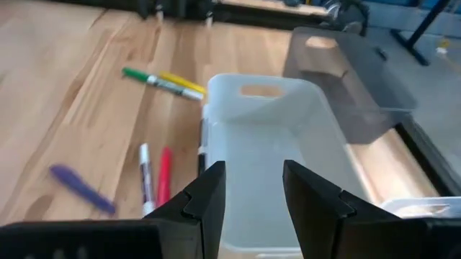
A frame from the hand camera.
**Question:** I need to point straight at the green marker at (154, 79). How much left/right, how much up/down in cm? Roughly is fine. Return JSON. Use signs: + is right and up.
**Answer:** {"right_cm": -14, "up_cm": 0}

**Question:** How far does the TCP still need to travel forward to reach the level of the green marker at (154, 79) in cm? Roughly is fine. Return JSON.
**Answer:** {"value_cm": 27}

